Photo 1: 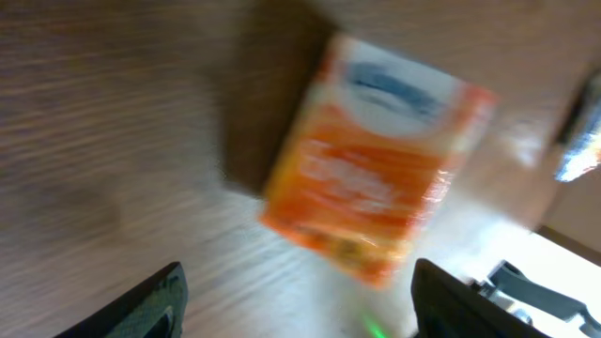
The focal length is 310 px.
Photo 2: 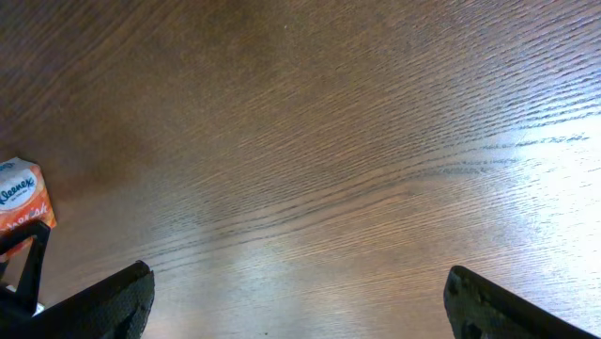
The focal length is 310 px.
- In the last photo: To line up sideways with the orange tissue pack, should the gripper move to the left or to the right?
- Left
